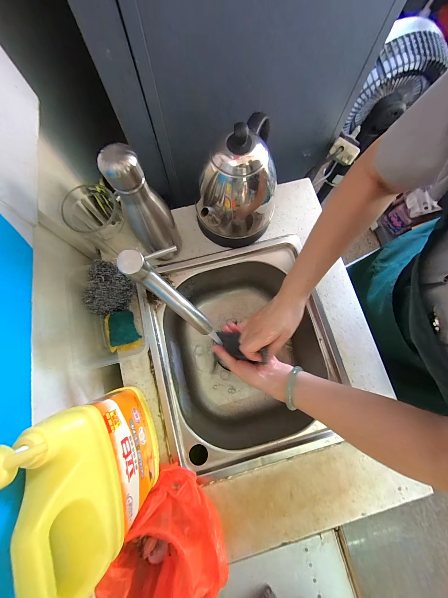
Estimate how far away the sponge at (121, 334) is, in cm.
40.2
